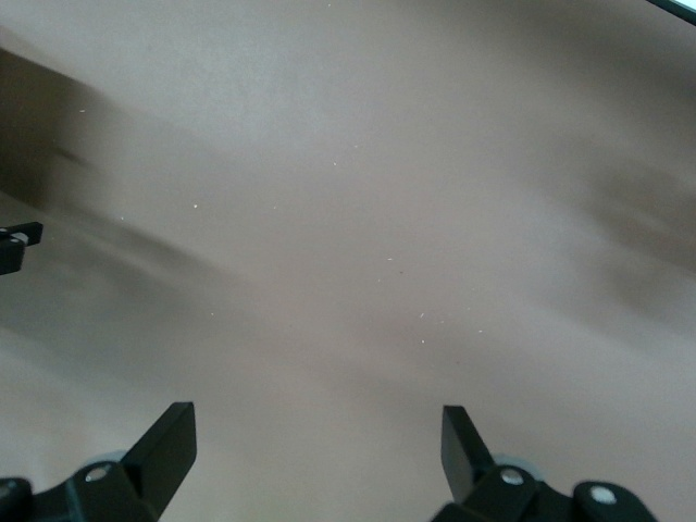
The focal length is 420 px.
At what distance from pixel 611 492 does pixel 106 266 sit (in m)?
0.619

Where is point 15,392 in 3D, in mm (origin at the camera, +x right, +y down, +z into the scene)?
(-484, 187, 602)

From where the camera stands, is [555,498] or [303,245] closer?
[555,498]

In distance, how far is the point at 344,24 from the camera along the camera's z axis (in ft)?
1.685

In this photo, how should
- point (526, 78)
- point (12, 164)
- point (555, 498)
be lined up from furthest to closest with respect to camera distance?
point (12, 164) → point (526, 78) → point (555, 498)

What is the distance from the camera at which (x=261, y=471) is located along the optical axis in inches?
23.79

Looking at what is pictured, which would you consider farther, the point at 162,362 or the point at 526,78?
the point at 162,362

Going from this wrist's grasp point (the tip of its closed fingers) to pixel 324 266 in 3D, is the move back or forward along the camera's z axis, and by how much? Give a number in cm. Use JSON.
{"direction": "forward", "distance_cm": 39.4}

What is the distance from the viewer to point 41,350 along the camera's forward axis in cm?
59.2

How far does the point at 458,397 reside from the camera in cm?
57.5

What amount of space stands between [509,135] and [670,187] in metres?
0.213

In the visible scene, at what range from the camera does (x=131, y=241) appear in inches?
22.21

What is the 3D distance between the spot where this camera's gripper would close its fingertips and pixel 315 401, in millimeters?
444

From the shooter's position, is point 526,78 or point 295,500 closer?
point 526,78

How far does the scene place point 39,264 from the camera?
574mm

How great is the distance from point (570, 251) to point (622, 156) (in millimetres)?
133

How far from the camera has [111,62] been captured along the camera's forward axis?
53.2cm

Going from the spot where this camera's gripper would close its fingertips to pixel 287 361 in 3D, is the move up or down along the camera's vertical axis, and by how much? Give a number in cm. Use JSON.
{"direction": "down", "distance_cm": 7.6}

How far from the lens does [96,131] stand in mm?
545

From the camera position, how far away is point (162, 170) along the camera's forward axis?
0.549 metres

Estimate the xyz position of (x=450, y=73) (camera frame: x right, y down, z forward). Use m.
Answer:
(0.123, -0.234, 0.516)

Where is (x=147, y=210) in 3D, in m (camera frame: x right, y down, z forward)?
(-0.271, -0.070, 0.557)

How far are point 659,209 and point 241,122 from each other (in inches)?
21.33

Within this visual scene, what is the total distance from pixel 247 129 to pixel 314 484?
1.643 ft

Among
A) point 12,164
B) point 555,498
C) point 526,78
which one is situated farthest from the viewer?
point 12,164

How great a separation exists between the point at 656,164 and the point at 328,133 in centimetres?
41.1

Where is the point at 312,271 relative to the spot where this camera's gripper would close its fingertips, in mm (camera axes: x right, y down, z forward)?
(-40, -48, 395)
